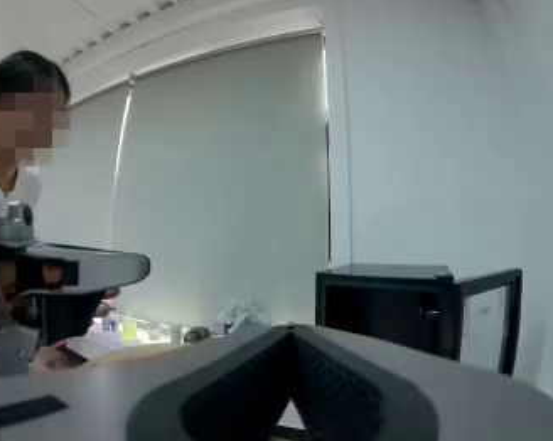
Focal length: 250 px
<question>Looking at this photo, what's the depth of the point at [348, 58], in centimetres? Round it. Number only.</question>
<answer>119</answer>
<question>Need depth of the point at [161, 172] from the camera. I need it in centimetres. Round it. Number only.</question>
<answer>174</answer>
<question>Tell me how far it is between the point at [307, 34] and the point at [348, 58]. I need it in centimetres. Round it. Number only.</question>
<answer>49</answer>
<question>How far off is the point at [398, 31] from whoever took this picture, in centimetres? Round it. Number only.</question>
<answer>110</answer>
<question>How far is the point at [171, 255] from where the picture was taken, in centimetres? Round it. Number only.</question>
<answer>166</answer>
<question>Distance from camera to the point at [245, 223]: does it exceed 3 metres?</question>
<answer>nope</answer>
